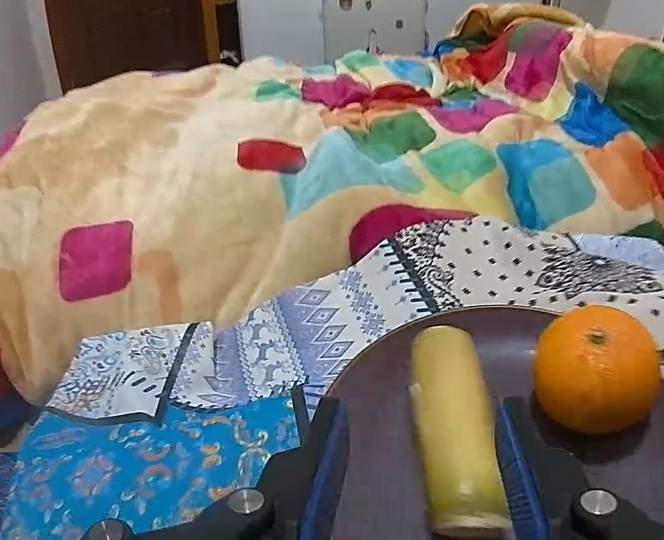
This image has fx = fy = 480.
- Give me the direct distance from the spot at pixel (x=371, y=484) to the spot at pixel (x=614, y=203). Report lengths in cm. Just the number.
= 44.8
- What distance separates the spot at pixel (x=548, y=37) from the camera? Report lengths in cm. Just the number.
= 73.3
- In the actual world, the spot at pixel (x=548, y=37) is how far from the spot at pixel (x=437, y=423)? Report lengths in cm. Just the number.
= 79.7
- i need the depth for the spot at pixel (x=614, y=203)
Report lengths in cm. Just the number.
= 48.2
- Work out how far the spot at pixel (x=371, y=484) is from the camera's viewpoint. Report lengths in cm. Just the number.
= 21.2
